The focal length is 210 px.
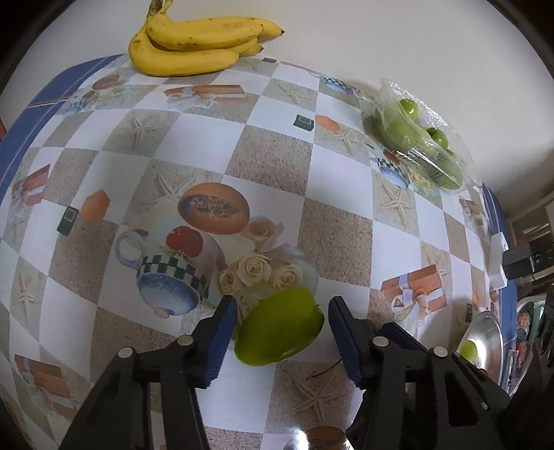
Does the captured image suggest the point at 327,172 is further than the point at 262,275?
Yes

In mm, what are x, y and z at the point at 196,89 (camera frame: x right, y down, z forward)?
(-95, -174, 180)

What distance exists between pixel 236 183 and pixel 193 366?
0.420 feet

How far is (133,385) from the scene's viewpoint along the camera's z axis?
4.8 cm

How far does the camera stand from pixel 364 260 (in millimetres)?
163

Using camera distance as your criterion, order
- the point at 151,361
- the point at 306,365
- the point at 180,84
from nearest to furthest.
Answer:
the point at 151,361 < the point at 306,365 < the point at 180,84

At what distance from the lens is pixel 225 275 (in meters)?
0.134

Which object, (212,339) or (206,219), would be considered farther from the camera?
(206,219)

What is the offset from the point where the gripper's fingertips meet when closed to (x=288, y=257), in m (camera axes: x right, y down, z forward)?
(0.006, -0.025, 0.018)

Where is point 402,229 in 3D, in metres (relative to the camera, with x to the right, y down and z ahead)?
(0.120, -0.014, 0.185)

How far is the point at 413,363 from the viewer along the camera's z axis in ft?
0.204

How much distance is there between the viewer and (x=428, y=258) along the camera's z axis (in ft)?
0.610

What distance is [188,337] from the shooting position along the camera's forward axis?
3.03 inches

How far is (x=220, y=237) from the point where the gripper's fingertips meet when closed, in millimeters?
57

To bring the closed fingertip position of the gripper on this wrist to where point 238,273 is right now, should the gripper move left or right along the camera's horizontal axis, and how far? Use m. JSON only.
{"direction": "left", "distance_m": 0.027}

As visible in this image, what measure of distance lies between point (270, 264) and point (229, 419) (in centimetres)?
11.3

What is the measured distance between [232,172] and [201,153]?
0.108 feet

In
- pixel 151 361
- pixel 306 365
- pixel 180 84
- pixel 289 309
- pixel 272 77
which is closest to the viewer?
pixel 151 361

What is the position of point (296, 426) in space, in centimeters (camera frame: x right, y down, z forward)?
(1.1, 13.1, 11.0)

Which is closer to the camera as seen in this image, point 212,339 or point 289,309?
point 212,339

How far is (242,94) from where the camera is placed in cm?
19.1

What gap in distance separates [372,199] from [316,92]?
17.0cm

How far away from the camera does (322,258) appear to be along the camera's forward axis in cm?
15.5

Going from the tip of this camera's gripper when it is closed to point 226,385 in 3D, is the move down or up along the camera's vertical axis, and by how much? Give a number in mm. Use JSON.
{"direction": "down", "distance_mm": 56}

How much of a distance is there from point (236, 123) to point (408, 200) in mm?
196

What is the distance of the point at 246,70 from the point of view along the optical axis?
21.5cm

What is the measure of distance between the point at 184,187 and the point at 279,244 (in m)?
0.083
